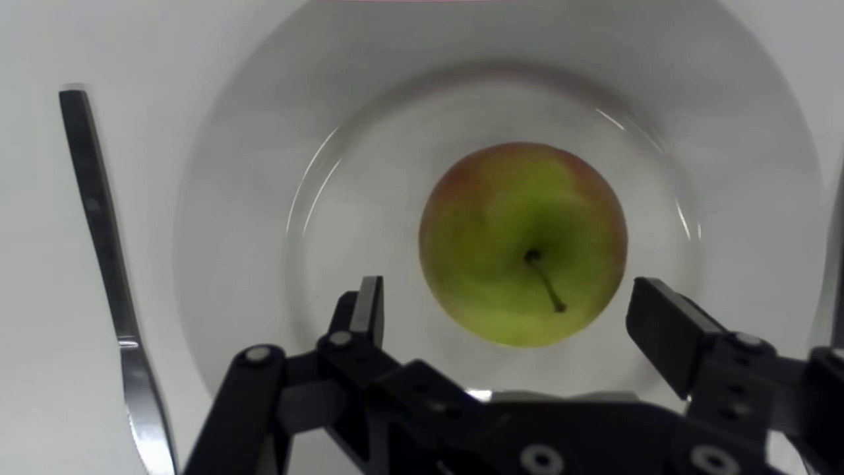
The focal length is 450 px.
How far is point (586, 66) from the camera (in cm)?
17.7
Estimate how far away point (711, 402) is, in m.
0.086
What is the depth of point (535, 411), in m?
0.085
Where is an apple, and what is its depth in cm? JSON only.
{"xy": [524, 238], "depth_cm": 13.1}
